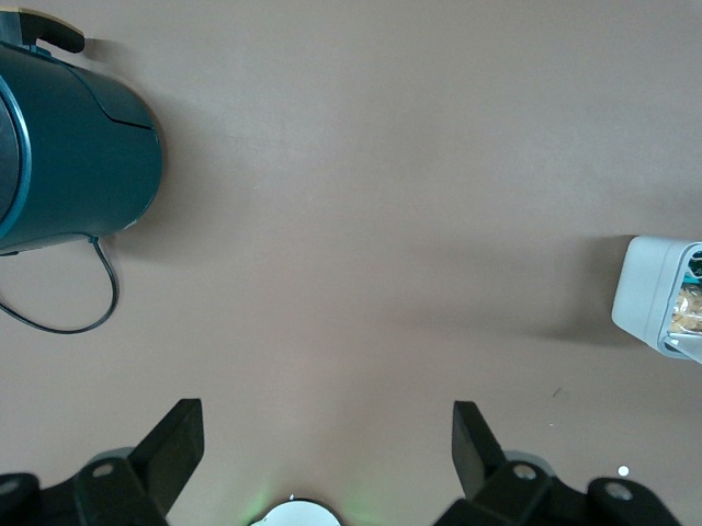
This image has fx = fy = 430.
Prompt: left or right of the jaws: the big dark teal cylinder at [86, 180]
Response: left

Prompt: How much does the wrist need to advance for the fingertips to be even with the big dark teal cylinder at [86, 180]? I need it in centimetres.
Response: 30.1 centimetres

